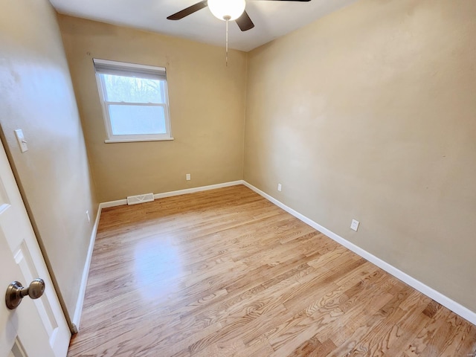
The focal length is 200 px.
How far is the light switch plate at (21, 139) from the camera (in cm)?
99.0
